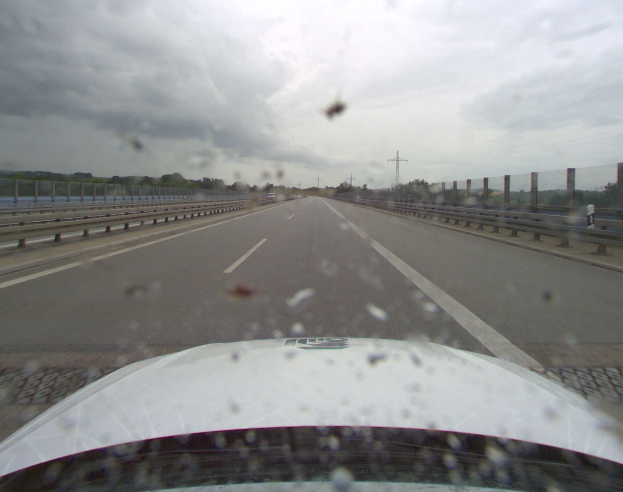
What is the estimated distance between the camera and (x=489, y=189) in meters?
17.6

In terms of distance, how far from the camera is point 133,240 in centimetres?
1310

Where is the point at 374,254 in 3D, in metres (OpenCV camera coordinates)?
(1.56, 0.17, 9.73)

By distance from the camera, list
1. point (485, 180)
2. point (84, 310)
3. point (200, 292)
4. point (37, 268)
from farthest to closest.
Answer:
1. point (485, 180)
2. point (37, 268)
3. point (200, 292)
4. point (84, 310)

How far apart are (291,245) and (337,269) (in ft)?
13.0

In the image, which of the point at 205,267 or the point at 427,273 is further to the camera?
the point at 205,267

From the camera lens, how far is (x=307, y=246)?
450 inches

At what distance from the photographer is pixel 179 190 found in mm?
61533

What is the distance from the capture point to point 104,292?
6.25 m

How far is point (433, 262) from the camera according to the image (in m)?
8.50

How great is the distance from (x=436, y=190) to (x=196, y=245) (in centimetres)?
1827

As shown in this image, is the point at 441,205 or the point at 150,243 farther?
the point at 441,205

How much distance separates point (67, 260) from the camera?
9.24 m

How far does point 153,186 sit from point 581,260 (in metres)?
51.7

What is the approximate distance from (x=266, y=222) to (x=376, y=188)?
32.2 meters

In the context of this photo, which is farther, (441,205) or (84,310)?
(441,205)

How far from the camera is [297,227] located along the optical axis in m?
18.4

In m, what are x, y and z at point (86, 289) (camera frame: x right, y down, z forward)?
(-3.62, 0.67, 6.36)

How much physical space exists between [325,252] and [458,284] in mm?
4281

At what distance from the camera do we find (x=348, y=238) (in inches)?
521

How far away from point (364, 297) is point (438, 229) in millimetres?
11693

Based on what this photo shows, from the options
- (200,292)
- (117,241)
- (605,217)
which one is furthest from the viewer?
(117,241)

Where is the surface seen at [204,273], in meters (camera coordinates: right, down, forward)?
(-2.06, 0.49, 7.58)
